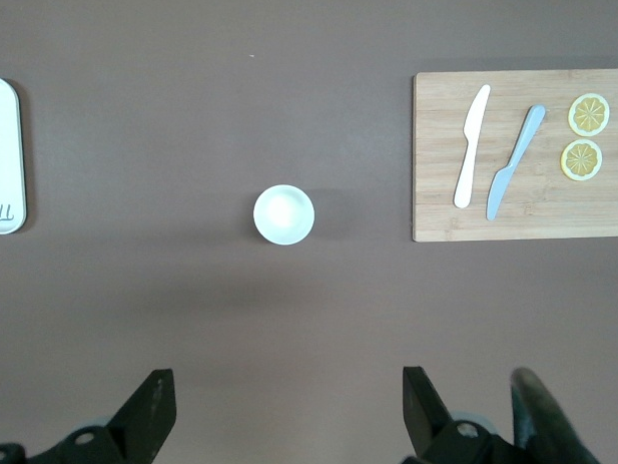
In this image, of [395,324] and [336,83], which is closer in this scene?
[336,83]

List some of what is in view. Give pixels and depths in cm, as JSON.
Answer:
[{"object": "wooden cutting board", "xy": [437, 160], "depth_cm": 54.9}, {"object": "cream tray", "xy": [3, 160], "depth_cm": 55.7}]

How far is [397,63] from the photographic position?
545 millimetres

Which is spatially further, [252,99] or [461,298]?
[461,298]

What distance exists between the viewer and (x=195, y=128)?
555 mm

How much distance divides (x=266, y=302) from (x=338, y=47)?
383 millimetres

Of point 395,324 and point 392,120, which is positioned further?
point 395,324

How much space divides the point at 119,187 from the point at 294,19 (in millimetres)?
347

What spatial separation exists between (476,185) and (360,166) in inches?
6.66

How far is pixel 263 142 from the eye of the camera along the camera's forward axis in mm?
559

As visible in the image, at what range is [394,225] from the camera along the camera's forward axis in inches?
22.65

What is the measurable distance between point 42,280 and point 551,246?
771 millimetres

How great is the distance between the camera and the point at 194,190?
1.860 ft

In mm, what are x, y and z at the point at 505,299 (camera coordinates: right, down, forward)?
(303, 104, 591)

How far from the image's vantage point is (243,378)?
0.60 m

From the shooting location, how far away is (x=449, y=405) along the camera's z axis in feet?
2.01

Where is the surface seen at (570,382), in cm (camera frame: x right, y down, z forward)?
(41.9, 24.1, 60.9)

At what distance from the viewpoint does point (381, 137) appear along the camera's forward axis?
559 millimetres
